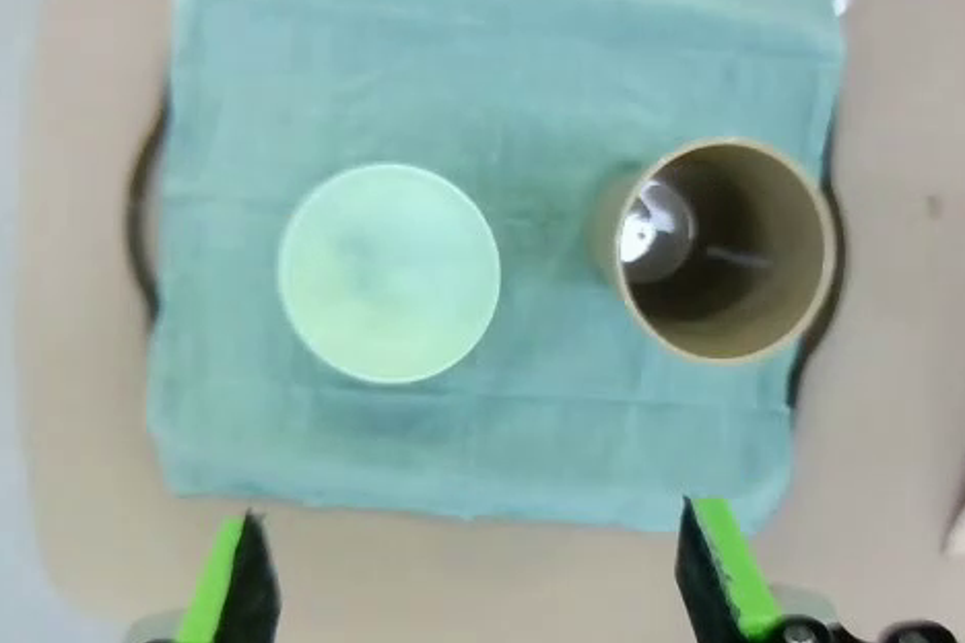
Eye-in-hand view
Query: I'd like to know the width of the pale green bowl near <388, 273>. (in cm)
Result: around 11.7cm
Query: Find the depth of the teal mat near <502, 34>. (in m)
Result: around 0.403m
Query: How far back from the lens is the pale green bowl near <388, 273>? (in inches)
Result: around 15.6in
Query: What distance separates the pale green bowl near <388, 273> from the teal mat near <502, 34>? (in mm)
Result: around 148mm
